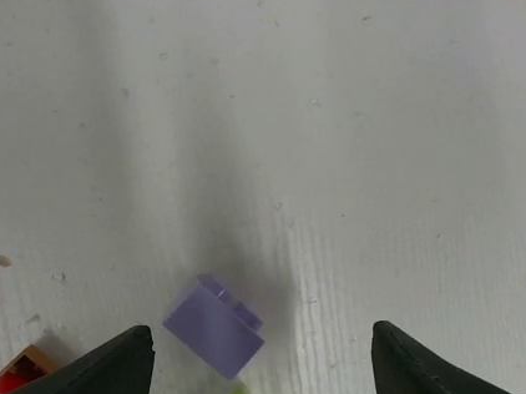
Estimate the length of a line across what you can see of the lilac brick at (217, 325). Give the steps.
Actual span ≈ 3.3 cm
Opposite edges: (183, 295), (252, 356)
Apparent span = √((252 - 183)² + (356 - 295)²) = 92 px
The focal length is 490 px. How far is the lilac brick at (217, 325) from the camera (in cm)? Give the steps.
Depth = focal length · actual span / apparent span = 490 · 3.3 / 92 = 17.6 cm
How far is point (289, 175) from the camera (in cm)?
20.4
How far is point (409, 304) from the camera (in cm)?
22.0
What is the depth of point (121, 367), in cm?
12.0
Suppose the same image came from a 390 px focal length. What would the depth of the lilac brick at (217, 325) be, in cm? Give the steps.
Depth = focal length · actual span / apparent span = 390 · 3.3 / 92 = 14.0 cm
